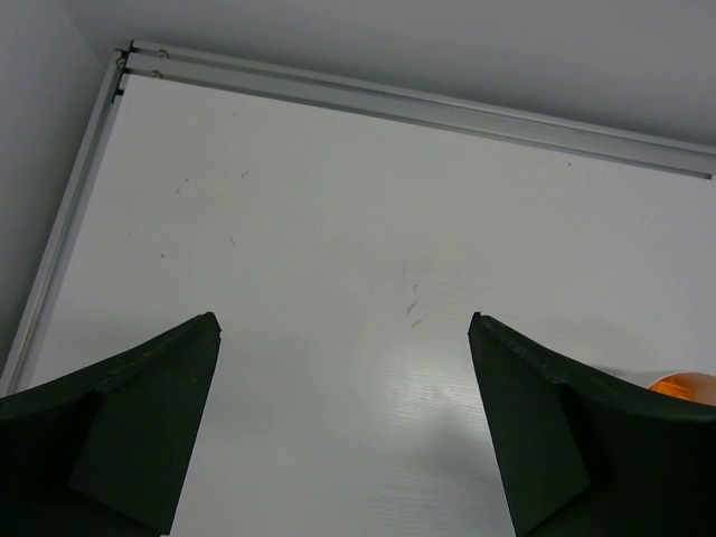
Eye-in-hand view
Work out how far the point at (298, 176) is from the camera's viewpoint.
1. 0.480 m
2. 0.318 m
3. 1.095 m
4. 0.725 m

1

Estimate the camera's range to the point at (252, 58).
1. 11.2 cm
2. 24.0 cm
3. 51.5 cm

3

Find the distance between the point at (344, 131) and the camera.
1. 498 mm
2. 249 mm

1

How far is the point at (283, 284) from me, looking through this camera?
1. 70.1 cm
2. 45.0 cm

2

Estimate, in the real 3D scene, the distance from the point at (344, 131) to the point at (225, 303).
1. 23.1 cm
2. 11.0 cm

1

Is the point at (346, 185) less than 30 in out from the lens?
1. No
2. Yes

2

